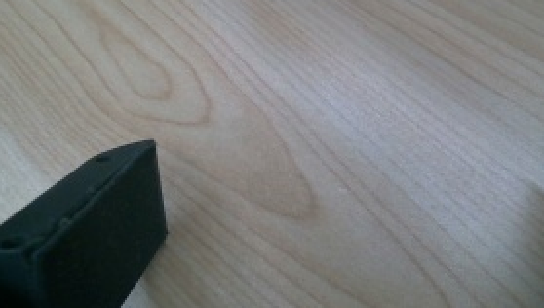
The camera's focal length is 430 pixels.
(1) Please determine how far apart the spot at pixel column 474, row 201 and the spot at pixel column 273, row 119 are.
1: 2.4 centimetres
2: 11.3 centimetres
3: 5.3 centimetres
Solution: 3: 5.3 centimetres
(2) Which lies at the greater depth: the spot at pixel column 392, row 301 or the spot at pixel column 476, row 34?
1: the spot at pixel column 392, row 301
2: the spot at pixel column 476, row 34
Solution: 2: the spot at pixel column 476, row 34
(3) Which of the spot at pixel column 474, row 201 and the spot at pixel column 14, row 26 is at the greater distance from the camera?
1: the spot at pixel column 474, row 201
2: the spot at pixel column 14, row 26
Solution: 2: the spot at pixel column 14, row 26
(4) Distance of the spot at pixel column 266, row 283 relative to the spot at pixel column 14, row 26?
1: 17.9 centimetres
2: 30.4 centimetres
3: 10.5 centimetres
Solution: 3: 10.5 centimetres
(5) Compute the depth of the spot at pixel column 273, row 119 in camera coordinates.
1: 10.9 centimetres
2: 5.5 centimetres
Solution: 1: 10.9 centimetres
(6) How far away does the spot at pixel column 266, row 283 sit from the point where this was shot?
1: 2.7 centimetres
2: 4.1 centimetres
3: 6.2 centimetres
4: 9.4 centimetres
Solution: 4: 9.4 centimetres
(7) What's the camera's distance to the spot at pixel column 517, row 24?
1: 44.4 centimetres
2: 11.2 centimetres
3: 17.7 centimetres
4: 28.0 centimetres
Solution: 2: 11.2 centimetres
